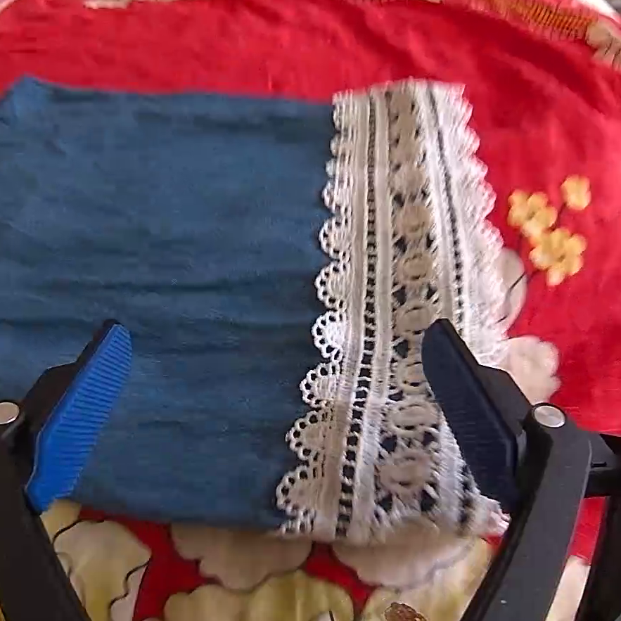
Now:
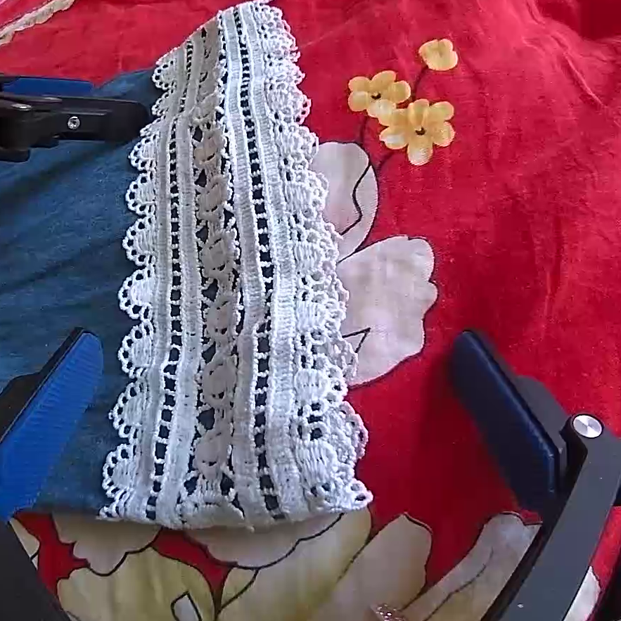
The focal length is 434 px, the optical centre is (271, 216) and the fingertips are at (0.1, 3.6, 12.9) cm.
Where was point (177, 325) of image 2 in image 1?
[366, 371]
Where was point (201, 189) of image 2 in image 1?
[399, 254]
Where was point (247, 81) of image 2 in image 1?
[445, 168]
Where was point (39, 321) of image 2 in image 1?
[195, 331]
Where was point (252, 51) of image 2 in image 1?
[446, 139]
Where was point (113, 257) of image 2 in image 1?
[301, 291]
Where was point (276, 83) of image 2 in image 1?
[473, 181]
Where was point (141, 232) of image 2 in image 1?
[334, 276]
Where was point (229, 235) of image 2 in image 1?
[432, 307]
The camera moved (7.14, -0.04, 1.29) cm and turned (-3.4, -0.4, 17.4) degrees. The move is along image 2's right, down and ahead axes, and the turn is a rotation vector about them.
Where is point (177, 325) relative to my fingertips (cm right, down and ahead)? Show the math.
Same point in image 1: (366, 371)
Lens distortion: small
Without the rotation = (366, 371) rotated by (3.4, 0.4, -17.4) degrees = (405, 308)
Disparity in x = 405 − 177 = 228 px
Pixels from centre = 405 − 271 = 134 px
Depth = (focal length × move right − pixels from centre × move ahead) ÷ disparity = (434 × 7.14 − 134 × 1.29) ÷ 228 = (3098.76 − 172.86) ÷ 228 = 2925.9 ÷ 228 = 12.8 cm
Right of the camera = (x − centre x) × depth ÷ focal length = (177 − 271) × 12.8 ÷ 434 = -2.8 cm
Down from the camera = (y − centre y) × depth ÷ focal length = (325 − 216) × 12.8 ÷ 434 = 3.2 cm
From the fingertips = (right, down, depth) − fingertips = (-2.8, 3.2, 12.8) − (0.1, 3.6, 12.9) = (-2.9, -0.4, -0.1) cm
Between the fingers? maybe
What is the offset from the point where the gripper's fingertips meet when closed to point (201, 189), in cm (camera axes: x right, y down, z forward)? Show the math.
Same point in image 1: (399, 254)
Lens distortion: small
Without the rotation = (399, 254) rotated by (3.4, 0.4, -17.4) degrees = (404, 188)
Disparity in x = 404 − 201 = 203 px
Pixels from centre = 404 − 271 = 133 px
Depth = (focal length × move right − pixels from centre × move ahead) ÷ disparity = (434 × 7.14 − 133 × 1.29) ÷ 203 = (3098.76 − 171.57) ÷ 203 = 2927.19 ÷ 203 = 14.4 cm
Right of the camera = (x − centre x) × depth ÷ focal length = (201 − 271) × 14.4 ÷ 434 = -2.3 cm
Down from the camera = (y − centre y) × depth ÷ focal length = (189 − 216) × 14.4 ÷ 434 = -0.9 cm
From the fingertips = (right, down, depth) − fingertips = (-2.3, -0.9, 14.4) − (0.1, 3.6, 12.9) = (-2.4, -4.5, 1.5) cm
Between the fingers? no
